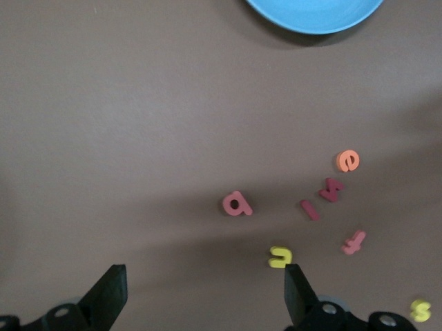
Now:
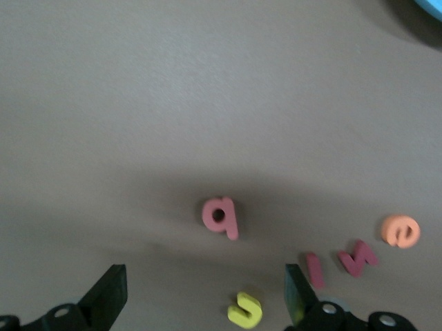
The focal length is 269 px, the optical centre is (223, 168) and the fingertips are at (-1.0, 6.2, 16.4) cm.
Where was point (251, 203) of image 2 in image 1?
[250, 187]
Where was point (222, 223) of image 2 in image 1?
[239, 208]
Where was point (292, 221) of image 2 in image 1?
[281, 186]
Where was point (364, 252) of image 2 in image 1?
[333, 184]
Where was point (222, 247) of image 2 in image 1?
[246, 223]
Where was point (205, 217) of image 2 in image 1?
[226, 209]
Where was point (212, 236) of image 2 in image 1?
[236, 218]
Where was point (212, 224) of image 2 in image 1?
[233, 211]
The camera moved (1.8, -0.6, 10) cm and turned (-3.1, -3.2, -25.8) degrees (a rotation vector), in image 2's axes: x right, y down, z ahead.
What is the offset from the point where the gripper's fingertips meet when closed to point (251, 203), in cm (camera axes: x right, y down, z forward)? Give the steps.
Match in image 1: (250, 187)
Lens distortion: small
Corrected for the turn = (250, 187) rotated by (3.1, 3.2, 25.8) degrees = (257, 186)
Parallax in y = 186 - 203 = -17 px
Pixels from centre = 186 - 168 = 18 px
Depth = (focal length * move down - pixels from centre * move ahead) / parallax = (269 * (-0.6) - 18 * 10) / (-17) = (-161.4 - 180) / (-17) = -341.4 / (-17) = 20.1 cm
Right of the camera = (x - centre x) * depth / focal length = (251 - 223) * 20.1 / 269 = 2.1 cm
Down from the camera = (y - centre y) * depth / focal length = (203 - 168) * 20.1 / 269 = 2.6 cm
From the fingertips = (right, down, depth) - fingertips = (2.1, 2.6, 20.1) - (-1.0, 6.2, 16.4) = (3.1, -3.6, 3.7) cm
Would the fingertips close on that exact spot? no
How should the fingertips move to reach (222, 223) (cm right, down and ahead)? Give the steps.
Match in image 1: (239, 208)
Lens distortion: small
Corrected for the turn = (239, 208) rotated by (3.1, 3.2, 25.8) degrees = (238, 200)
Parallax in y = 200 - 223 = -23 px
Pixels from centre = 200 - 168 = 32 px
Depth = (focal length * move down - pixels from centre * move ahead) / parallax = (269 * (-0.6) - 32 * 10) / (-23) = (-161.4 - 320) / (-23) = -481.4 / (-23) = 20.9 cm
Right of the camera = (x - centre x) * depth / focal length = (222 - 223) * 20.9 / 269 = -0.1 cm
Down from the camera = (y - centre y) * depth / focal length = (223 - 168) * 20.9 / 269 = 4.3 cm
From the fingertips = (right, down, depth) - fingertips = (-0.1, 4.3, 20.9) - (-1.0, 6.2, 16.4) = (0.9, -1.9, 4.5) cm
Would the fingertips close on that exact spot? no
